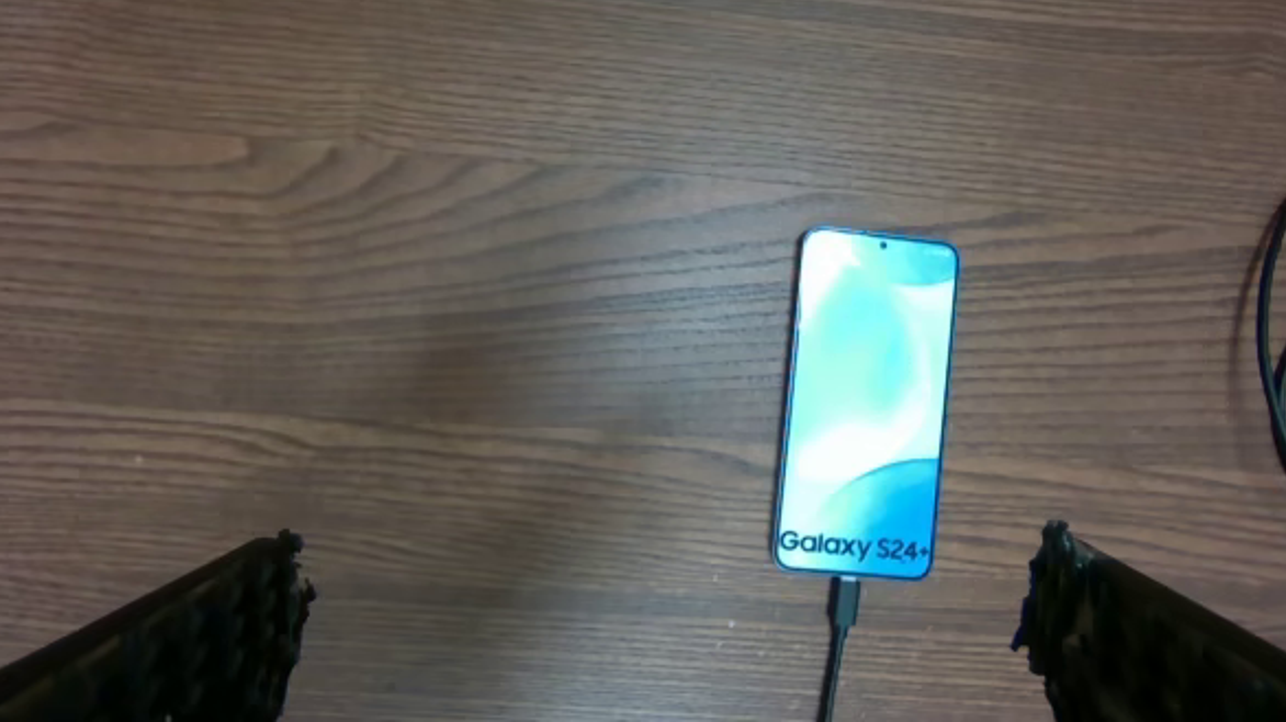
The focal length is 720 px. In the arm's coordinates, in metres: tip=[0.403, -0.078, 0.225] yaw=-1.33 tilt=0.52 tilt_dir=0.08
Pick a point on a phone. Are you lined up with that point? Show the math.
Phone: pixel (876, 281)
Spot straight below the gripper: (591, 429)
Error right in the picture: about 0.130 m
Error up in the picture: about 0.069 m
Picture right, in the arm's axes = (cos(yaw), sin(yaw)) = (cos(-1.33), sin(-1.33)) = (0.238, -0.971)
Picture up, in the arm's axes = (-sin(yaw), cos(yaw)) = (0.971, 0.238)
Move = error right * picture right + error up * picture up = 0.130 * (0.238, -0.971) + 0.069 * (0.971, 0.238) = (0.098, -0.110) m
New position = tip + move = (0.403, -0.078) + (0.098, -0.110) = (0.501, -0.188) m
Distance to move = sqrt(0.098^2 + (-0.110)^2) = 0.147 m
Lined up (within 0.02 m)? 0.147 >= 0.02, so no
